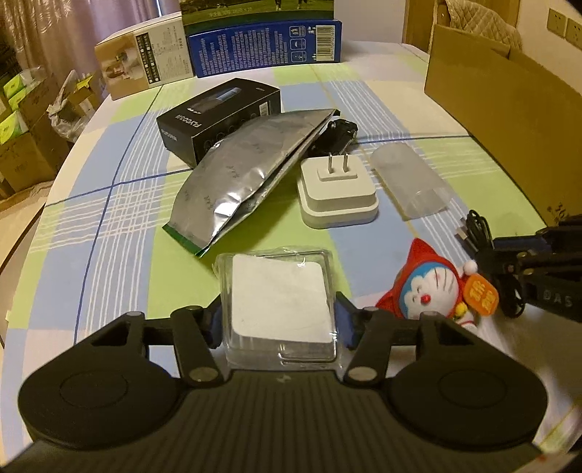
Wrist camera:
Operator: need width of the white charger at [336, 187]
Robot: The white charger at [336, 187] measures 6.2 cm across.
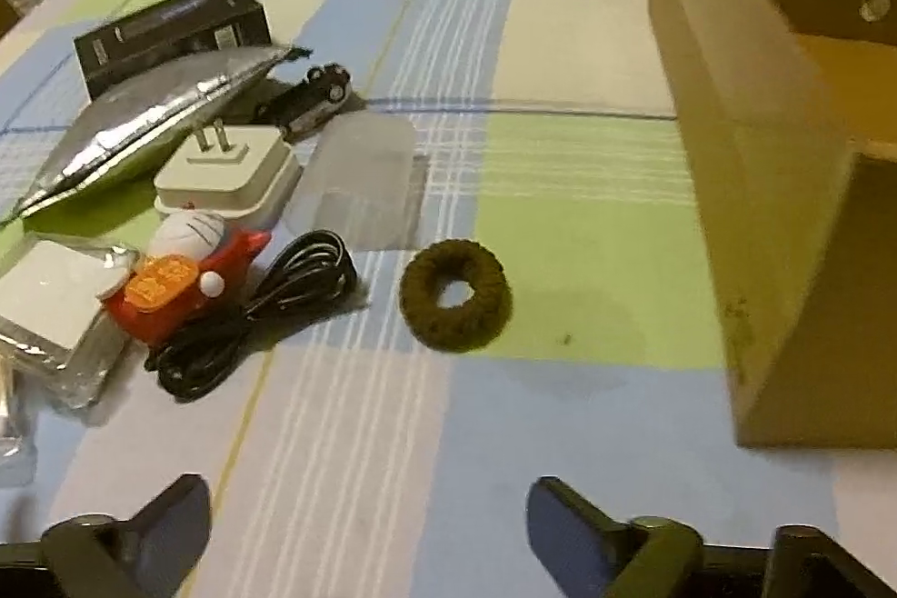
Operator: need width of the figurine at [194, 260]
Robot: The figurine at [194, 260] measures 6.0 cm across.
